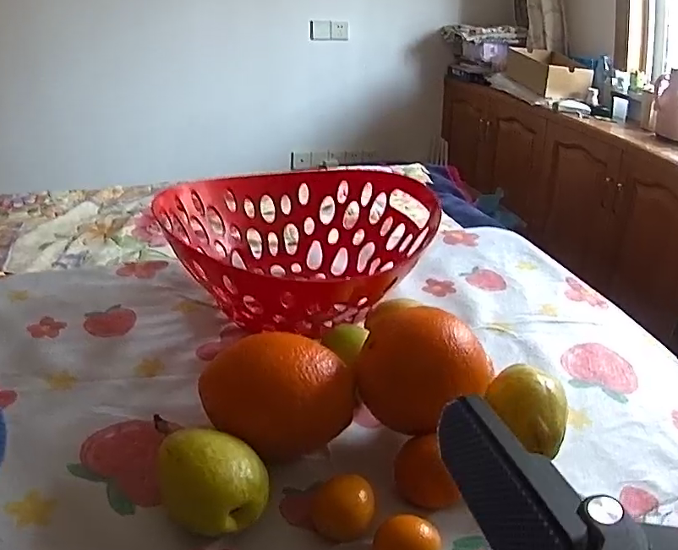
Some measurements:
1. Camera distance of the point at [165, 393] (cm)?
35.7cm
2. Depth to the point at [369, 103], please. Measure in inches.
91.0in
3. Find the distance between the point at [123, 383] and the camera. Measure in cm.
36.0cm
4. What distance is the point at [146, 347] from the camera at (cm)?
40.3cm
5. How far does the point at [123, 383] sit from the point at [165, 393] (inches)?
1.4in
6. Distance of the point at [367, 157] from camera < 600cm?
yes
